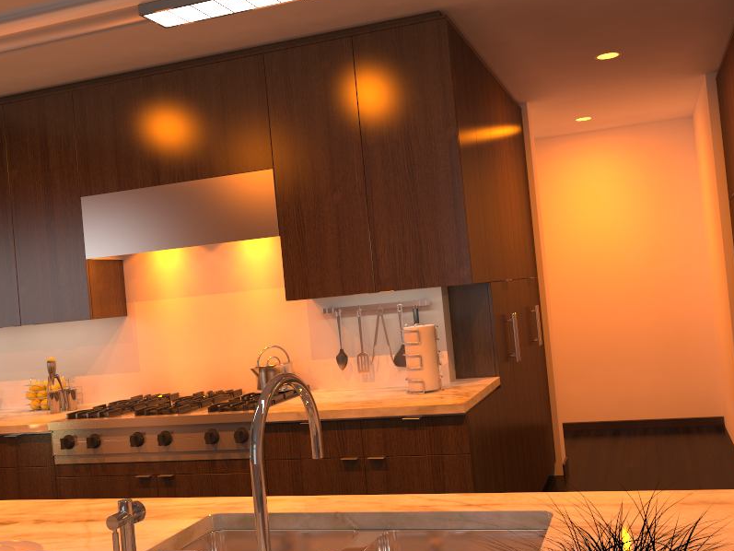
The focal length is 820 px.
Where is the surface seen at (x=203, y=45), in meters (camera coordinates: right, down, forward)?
(-0.76, -1.07, 3.81)

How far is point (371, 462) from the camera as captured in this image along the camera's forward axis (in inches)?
131

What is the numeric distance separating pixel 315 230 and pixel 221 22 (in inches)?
39.1

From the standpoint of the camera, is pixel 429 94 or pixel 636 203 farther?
pixel 636 203

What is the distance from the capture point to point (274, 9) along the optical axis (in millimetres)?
3420

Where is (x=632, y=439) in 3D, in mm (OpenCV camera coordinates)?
(2130, 1320, 6515)

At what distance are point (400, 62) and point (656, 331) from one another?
4.26 meters

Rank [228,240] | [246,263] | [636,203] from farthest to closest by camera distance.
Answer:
1. [636,203]
2. [246,263]
3. [228,240]

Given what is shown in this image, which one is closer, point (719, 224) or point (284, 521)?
point (284, 521)

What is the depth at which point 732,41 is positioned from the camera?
4.23 metres

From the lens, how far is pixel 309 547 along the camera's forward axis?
70.1 inches

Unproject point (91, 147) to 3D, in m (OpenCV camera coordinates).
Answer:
(-1.39, -0.64, 4.16)

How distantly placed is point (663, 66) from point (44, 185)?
3656mm

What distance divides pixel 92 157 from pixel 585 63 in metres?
2.79

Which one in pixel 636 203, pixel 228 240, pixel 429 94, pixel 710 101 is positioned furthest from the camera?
pixel 636 203

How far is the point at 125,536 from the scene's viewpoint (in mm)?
1340

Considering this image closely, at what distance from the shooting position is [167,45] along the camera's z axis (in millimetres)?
3769

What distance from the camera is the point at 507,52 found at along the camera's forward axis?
4373 millimetres

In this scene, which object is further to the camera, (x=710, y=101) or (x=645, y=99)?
(x=645, y=99)

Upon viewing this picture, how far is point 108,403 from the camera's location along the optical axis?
14.6 feet

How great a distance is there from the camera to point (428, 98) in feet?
11.7

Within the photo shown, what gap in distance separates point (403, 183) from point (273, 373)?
1.11m

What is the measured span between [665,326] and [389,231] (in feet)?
13.4
